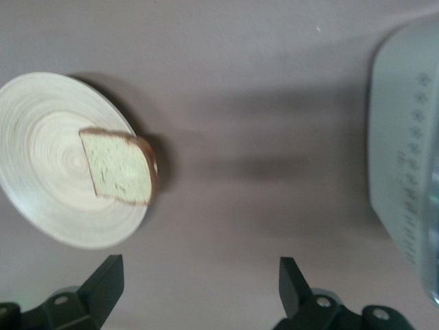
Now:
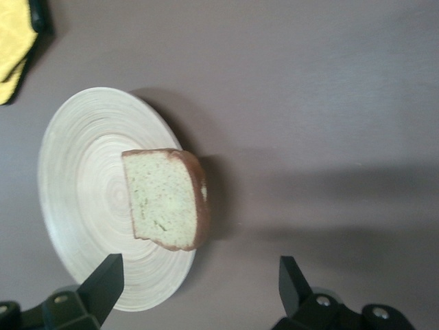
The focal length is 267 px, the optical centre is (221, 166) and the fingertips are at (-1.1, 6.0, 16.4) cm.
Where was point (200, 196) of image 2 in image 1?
[153, 170]
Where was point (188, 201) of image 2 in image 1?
[144, 173]
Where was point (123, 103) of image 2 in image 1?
[75, 88]
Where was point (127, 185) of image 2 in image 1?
[86, 156]
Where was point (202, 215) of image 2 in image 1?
[155, 182]
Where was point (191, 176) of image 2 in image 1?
[146, 157]
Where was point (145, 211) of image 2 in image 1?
[105, 176]
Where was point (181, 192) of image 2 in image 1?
[138, 167]
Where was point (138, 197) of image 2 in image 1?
[98, 166]
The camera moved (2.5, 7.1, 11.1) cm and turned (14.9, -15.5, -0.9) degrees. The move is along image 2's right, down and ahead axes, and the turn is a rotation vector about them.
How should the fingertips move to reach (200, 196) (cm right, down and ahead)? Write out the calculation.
In image 1: (153, 170)
Lens distortion: small
With the camera's turn undone = (153, 170) rotated by (-14.9, 15.5, 0.9) degrees = (225, 240)
Parallax in y = 240 − 196 = 44 px
Pixels from centre = 240 − 166 = 74 px
Depth = (focal length × move down − pixels from centre × move ahead) / parallax = (267 × 7.1 − 74 × 11.1) / 44 = (1895.7 − 821.4) / 44 = 1074.3 / 44 = 24.4 cm
Right of the camera = (x − centre x) × depth / focal length = (200 − 221) × 24.4 / 267 = -1.9 cm
Down from the camera = (y − centre y) × depth / focal length = (196 − 166) × 24.4 / 267 = 2.7 cm
From the fingertips = (right, down, depth) − fingertips = (-1.9, 2.7, 24.4) − (-1.1, 6.0, 16.4) = (-0.8, -3.3, 8.0) cm
Is that point where the fingertips would close? no
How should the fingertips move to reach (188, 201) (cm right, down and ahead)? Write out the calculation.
In image 1: (144, 173)
Lens distortion: small
With the camera's turn undone = (144, 173) rotated by (-14.9, 15.5, 0.9) degrees = (216, 243)
Parallax in y = 243 − 201 = 42 px
Pixels from centre = 243 − 166 = 77 px
Depth = (focal length × move down − pixels from centre × move ahead) / parallax = (267 × 7.1 − 77 × 11.1) / 42 = (1895.7 − 854.7) / 42 = 1041 / 42 = 24.8 cm
Right of the camera = (x − centre x) × depth / focal length = (188 − 221) × 24.8 / 267 = -3.1 cm
Down from the camera = (y − centre y) × depth / focal length = (201 − 166) × 24.8 / 267 = 3.3 cm
From the fingertips = (right, down, depth) − fingertips = (-3.1, 3.3, 24.8) − (-1.1, 6.0, 16.4) = (-2.0, -2.7, 8.4) cm
Is that point where the fingertips would close? no
